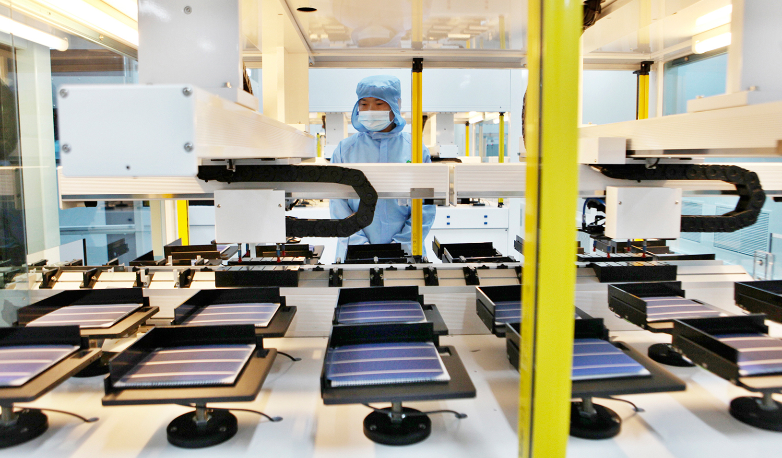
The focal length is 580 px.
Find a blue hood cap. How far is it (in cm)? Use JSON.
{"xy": [382, 93], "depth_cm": 290.9}
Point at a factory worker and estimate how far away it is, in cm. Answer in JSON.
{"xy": [379, 150], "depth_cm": 316.2}
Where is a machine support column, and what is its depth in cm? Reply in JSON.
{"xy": [417, 157], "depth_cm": 280.1}
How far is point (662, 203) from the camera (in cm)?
158.5
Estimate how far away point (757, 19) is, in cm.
126.6
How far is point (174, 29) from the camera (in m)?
1.213
